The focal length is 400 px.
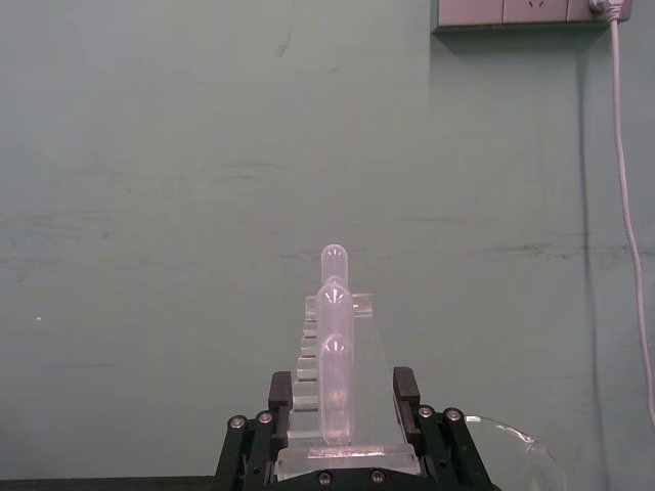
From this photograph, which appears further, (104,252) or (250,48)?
(104,252)

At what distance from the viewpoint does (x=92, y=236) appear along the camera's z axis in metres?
0.62

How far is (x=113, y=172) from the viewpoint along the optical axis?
594 millimetres

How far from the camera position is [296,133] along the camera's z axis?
58.3 centimetres

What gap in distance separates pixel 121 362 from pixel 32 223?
0.26 meters

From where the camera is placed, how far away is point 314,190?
60.0cm

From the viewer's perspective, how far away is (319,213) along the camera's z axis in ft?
1.99

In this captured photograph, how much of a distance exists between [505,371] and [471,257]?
0.21m

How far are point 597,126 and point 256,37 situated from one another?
51.3 centimetres

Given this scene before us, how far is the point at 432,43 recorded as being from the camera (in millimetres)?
564

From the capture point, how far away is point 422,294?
636 millimetres

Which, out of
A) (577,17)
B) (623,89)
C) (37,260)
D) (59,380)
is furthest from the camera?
(59,380)

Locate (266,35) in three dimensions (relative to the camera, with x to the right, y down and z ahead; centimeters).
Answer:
(-8.2, -29.3, 55.5)

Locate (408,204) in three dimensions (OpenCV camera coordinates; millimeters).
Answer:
(124, -64, 606)

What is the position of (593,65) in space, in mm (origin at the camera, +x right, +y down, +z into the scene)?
(387, -262, 578)

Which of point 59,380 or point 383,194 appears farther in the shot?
point 59,380

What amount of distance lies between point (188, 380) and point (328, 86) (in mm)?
520

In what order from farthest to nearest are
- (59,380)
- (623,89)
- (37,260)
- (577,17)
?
(59,380) > (37,260) > (623,89) > (577,17)

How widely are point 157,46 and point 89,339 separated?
0.47 m

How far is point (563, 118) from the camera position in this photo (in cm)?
58.9

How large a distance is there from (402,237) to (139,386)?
503mm

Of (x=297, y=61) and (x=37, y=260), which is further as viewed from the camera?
(x=37, y=260)

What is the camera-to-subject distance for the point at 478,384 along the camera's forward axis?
67.6 cm
